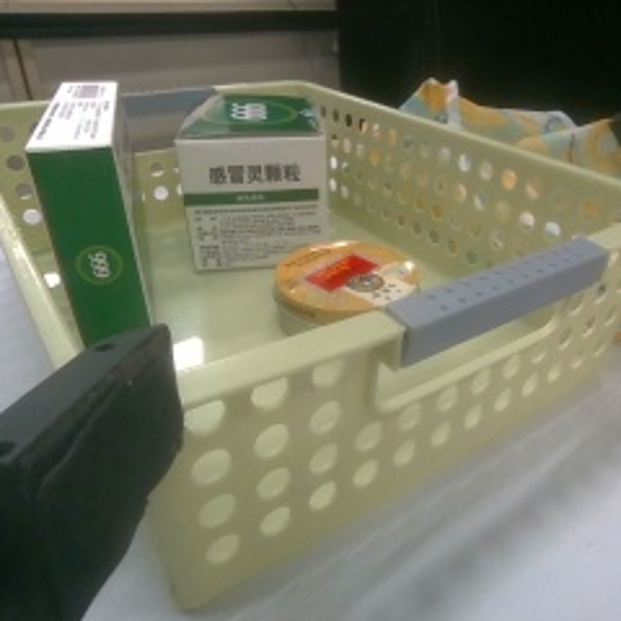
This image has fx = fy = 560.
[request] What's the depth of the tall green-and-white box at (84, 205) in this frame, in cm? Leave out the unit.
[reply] 20.7
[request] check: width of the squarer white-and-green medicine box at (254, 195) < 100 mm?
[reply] Yes.
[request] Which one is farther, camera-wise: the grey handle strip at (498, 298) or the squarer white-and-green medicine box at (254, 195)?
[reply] squarer white-and-green medicine box
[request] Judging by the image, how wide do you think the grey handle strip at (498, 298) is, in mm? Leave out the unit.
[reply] 14
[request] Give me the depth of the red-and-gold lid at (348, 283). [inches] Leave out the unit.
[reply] 10.4
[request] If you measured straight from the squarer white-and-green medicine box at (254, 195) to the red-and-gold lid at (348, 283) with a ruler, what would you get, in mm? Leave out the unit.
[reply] 78
